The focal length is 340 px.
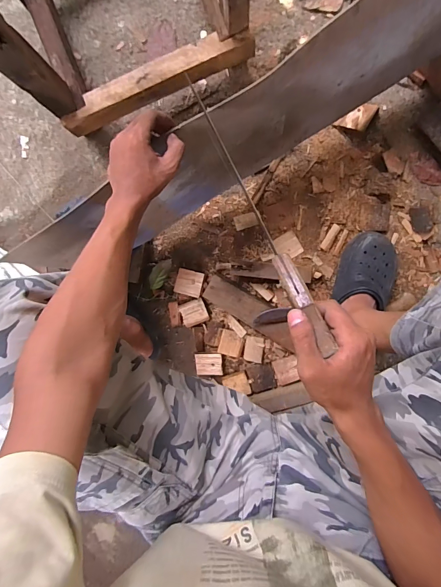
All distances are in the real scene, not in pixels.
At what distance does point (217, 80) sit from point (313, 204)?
1.147 ft

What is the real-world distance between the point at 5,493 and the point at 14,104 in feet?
2.931

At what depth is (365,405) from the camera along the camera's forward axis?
1.061ft

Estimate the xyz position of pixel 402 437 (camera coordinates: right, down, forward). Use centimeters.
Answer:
(20.0, 15.9, 36.9)

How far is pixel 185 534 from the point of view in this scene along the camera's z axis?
352 millimetres

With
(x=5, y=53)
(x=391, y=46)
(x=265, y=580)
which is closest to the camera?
(x=265, y=580)

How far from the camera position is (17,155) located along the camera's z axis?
81.6cm

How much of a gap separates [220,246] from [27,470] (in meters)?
0.625

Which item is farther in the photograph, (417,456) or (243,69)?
(243,69)

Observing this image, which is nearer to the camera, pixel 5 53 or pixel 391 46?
pixel 5 53

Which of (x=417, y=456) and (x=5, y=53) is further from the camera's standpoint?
(x=5, y=53)

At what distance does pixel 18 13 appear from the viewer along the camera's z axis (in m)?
0.786

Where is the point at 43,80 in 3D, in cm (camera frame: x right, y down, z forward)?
(-29.8, -35.9, 56.6)

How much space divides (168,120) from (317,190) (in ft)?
1.347

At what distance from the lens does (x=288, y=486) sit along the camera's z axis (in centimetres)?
39.5

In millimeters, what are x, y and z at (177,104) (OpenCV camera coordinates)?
(-99, -433, 769)

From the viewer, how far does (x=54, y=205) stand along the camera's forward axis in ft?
2.697

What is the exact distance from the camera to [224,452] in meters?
0.464

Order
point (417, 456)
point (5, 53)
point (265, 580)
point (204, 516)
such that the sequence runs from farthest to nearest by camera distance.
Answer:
point (5, 53) > point (204, 516) > point (417, 456) > point (265, 580)

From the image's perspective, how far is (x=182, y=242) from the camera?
0.811m

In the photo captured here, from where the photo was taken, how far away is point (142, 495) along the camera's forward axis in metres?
0.401

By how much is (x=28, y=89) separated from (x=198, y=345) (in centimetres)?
61.5

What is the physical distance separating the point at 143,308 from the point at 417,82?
2.550 ft
